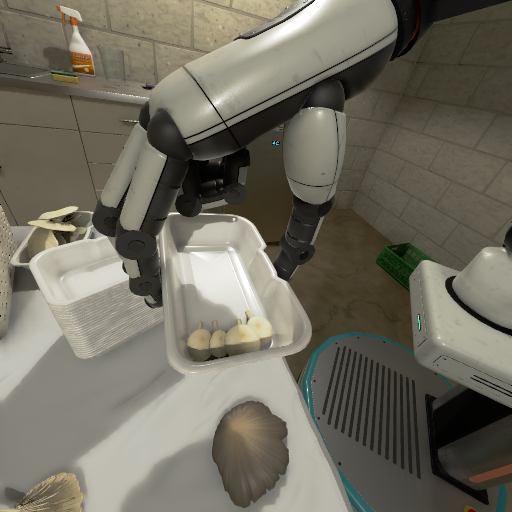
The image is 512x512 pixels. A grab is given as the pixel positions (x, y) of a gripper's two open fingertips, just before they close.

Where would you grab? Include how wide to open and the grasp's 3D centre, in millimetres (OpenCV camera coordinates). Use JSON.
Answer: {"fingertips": [[233, 406], [269, 499]], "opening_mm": 90, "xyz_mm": [-7, 212, 265]}

